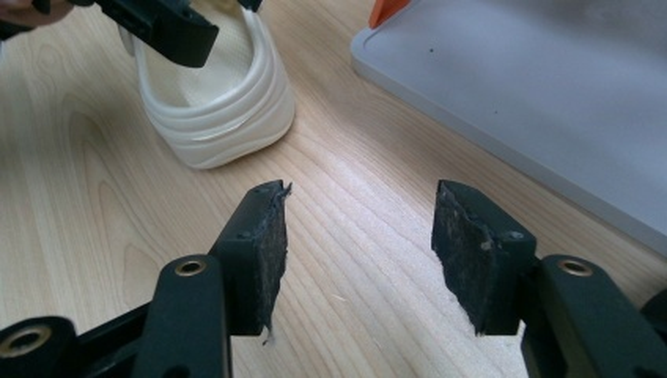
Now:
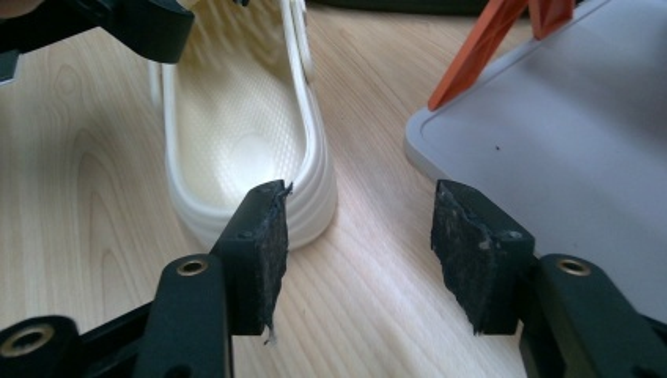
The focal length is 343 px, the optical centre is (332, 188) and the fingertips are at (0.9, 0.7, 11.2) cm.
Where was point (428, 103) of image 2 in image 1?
[369, 23]
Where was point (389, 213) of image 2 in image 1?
[341, 116]
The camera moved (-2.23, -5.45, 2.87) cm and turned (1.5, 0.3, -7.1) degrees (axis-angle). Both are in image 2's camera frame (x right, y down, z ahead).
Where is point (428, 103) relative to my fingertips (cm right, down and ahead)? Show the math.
Match in image 1: (369, 23)
Lens distortion: small
With the camera's turn undone = (369, 23) rotated by (-1.5, -0.3, 7.1) degrees = (386, 40)
Disparity in y = 40 - 103 = -63 px
Pixels from centre = 40 - 188 = -148 px
Depth = (focal length * move down - pixels from centre * move ahead) / disparity = (343 * (-5.45) - (-148) * 2.87) / (-63) = (-1869.35 - (-424.76)) / (-63) = -1444.59 / (-63) = 22.9 cm
Right of the camera = (x - centre x) * depth / focal length = (428 - 332) * 22.9 / 343 = 6.4 cm
Down from the camera = (y - centre y) * depth / focal length = (103 - 188) * 22.9 / 343 = -5.7 cm
From the fingertips = (right, down, depth) - fingertips = (6.4, -5.7, 22.9) - (0.9, 0.7, 11.2) = (5.5, -6.4, 11.7) cm
If I closed now, would that point be between the fingertips? no
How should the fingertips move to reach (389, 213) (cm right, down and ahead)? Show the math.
Match in image 1: (341, 116)
Lens distortion: small
With the camera's turn undone = (341, 116) rotated by (-1.5, -0.3, 7.1) degrees = (347, 127)
Disparity in y = 127 - 213 = -86 px
Pixels from centre = 127 - 188 = -61 px
Depth = (focal length * move down - pixels from centre * move ahead) / disparity = (343 * (-5.45) - (-61) * 2.87) / (-86) = (-1869.35 - (-175.07)) / (-86) = -1694.28 / (-86) = 19.7 cm
Right of the camera = (x - centre x) * depth / focal length = (389 - 332) * 19.7 / 343 = 3.3 cm
Down from the camera = (y - centre y) * depth / focal length = (213 - 188) * 19.7 / 343 = 1.4 cm
From the fingertips = (right, down, depth) - fingertips = (3.3, 1.4, 19.7) - (0.9, 0.7, 11.2) = (2.4, 0.7, 8.5) cm
If I closed now, would that point be between the fingertips? no
